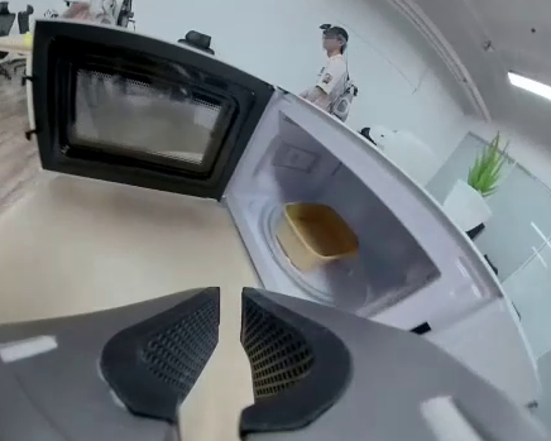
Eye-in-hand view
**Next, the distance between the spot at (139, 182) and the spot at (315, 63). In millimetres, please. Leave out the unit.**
3009

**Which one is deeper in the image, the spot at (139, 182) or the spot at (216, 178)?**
spot at (216, 178)

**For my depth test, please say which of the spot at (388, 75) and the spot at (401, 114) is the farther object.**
spot at (401, 114)

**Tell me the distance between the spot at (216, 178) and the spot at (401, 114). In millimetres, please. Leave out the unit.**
3711

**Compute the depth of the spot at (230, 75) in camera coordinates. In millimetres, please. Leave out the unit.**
210

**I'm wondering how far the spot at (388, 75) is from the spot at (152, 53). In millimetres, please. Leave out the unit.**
3550

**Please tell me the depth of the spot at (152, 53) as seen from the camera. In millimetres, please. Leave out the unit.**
148

